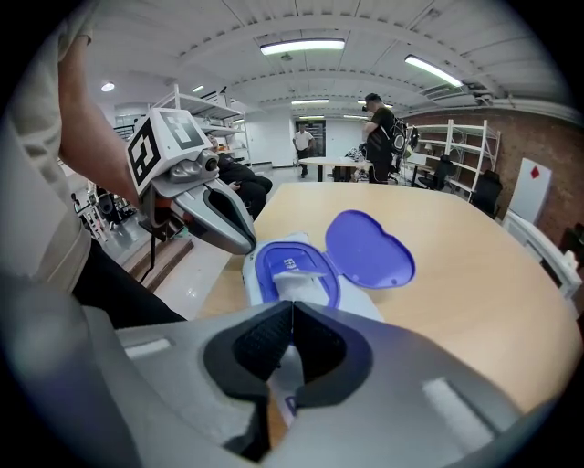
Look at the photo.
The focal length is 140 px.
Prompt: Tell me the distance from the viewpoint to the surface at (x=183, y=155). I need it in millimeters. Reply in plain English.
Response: Roughly 114 mm from the viewpoint.

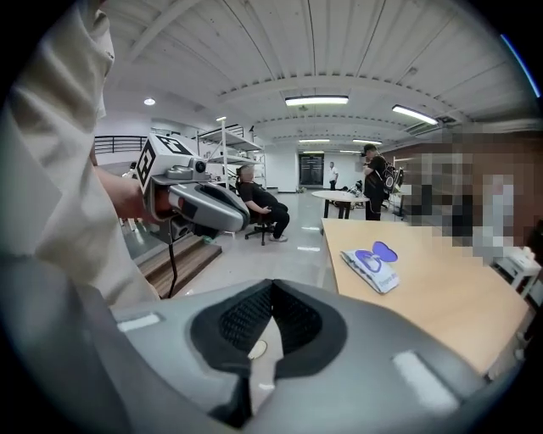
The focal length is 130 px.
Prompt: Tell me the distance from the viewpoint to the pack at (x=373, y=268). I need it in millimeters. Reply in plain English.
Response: Roughly 345 mm from the viewpoint.

